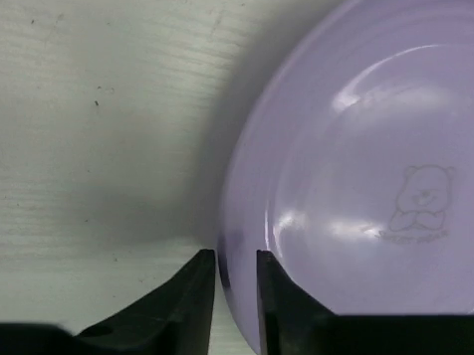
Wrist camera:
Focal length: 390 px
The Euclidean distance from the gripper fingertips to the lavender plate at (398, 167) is 8.3 cm.
